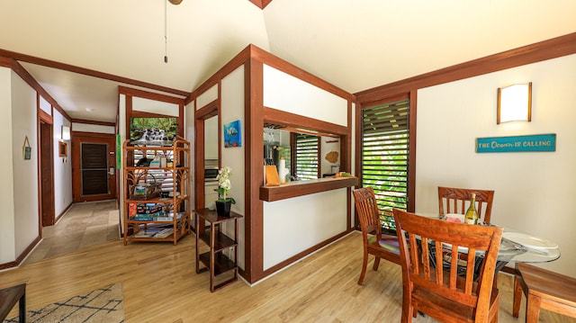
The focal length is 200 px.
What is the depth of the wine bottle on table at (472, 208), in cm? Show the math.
Edges: (471, 193), (471, 224)
Physical size ~ 25.8 cm
Size in the image = 224 - 193 = 31 px
Distance = focal length * physical size / size in the image = 200 * 25.8 / 31 = 166.5 cm
